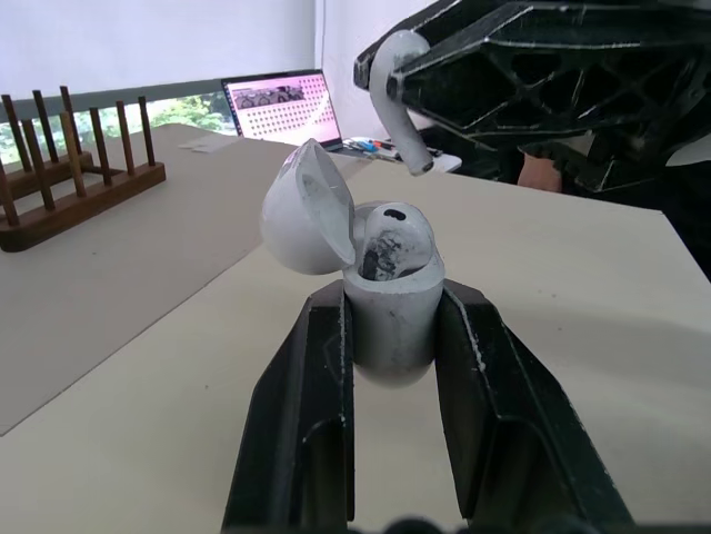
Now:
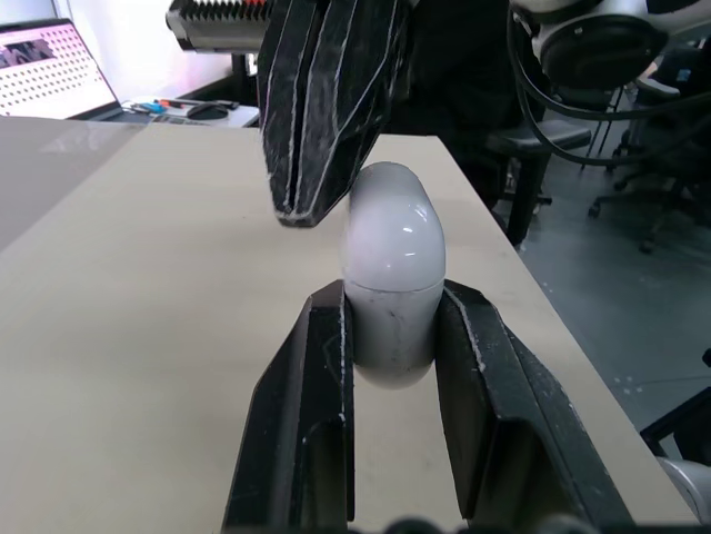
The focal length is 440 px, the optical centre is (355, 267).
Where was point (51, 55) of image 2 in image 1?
[302, 97]
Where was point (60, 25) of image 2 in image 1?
[314, 74]
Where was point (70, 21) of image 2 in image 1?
[321, 72]
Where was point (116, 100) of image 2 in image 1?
[339, 137]
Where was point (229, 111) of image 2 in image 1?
[433, 158]
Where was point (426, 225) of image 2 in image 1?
moved
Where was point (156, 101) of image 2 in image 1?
[370, 141]
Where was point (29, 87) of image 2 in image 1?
[281, 120]
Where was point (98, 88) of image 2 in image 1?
[329, 125]
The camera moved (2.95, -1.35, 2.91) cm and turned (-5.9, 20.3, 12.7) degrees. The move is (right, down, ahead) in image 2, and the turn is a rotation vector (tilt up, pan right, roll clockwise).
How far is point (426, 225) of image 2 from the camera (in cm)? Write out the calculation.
In image 1: it moved, so can't triangulate
Depth by eye ≈ 8.0 cm
